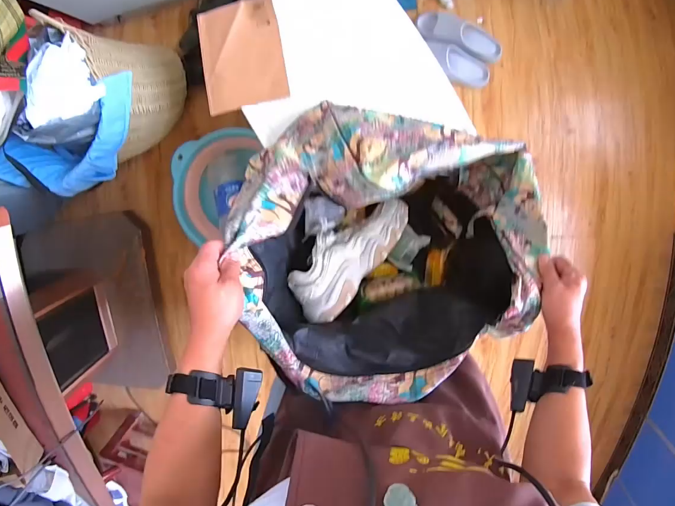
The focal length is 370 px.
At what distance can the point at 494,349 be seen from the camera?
112.7cm

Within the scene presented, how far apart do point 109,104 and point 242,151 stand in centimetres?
44.7

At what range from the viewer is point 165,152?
1.04m

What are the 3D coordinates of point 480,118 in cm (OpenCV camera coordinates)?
(41.9, -40.0, 96.8)

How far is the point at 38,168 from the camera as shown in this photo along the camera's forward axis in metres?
0.65

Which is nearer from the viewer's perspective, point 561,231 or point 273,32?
point 273,32

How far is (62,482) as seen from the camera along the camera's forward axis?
47.6 centimetres

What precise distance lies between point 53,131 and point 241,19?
0.44 m

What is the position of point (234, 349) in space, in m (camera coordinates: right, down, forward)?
(-0.353, 0.331, 1.197)

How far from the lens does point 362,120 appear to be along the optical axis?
22.32 inches

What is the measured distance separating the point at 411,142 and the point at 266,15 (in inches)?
16.75

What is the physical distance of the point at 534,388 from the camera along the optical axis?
1.285 ft

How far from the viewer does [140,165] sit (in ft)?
3.40

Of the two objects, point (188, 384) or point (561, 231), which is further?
point (561, 231)

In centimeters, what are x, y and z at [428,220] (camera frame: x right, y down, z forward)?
(18.7, -6.8, 74.2)

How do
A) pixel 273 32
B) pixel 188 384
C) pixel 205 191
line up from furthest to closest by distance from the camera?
pixel 205 191, pixel 273 32, pixel 188 384

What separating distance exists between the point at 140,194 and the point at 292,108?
683mm

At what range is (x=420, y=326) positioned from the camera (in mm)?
543

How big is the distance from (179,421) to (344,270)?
1.198ft

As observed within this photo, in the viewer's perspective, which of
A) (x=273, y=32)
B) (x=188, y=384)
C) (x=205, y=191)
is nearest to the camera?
(x=188, y=384)

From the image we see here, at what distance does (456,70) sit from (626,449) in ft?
5.59

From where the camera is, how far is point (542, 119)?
0.96 m
